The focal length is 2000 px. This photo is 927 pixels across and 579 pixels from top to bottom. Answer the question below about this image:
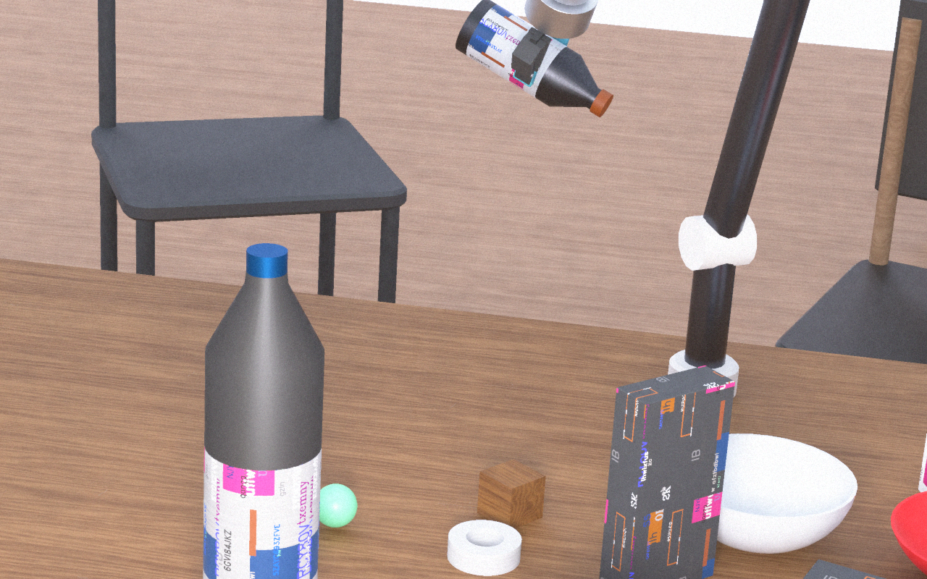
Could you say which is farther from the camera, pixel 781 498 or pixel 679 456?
pixel 781 498

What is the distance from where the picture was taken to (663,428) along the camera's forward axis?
62.12 inches

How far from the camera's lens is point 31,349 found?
2032 millimetres

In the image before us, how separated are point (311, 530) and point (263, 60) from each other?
4074 mm

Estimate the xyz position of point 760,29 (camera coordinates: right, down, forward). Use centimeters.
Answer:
(26.9, -23.6, 181.7)

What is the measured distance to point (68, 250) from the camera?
405.2 cm

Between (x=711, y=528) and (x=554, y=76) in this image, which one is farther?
(x=554, y=76)

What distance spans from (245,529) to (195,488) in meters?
0.294

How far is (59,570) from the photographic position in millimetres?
1623

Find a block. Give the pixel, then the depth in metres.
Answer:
(511, 493), 1.715 metres

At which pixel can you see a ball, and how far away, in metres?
(337, 505), 1.696 metres

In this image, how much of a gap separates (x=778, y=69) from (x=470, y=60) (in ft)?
12.499

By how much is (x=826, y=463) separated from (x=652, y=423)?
10.67 inches

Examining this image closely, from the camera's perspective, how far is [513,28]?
7.462 feet

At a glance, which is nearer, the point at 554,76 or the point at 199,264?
the point at 554,76

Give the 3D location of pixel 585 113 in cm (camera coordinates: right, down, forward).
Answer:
(31.5, -45.3, 517.0)

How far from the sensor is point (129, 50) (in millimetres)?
5504

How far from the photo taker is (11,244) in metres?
4.061

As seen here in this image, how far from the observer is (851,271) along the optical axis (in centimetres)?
286.0
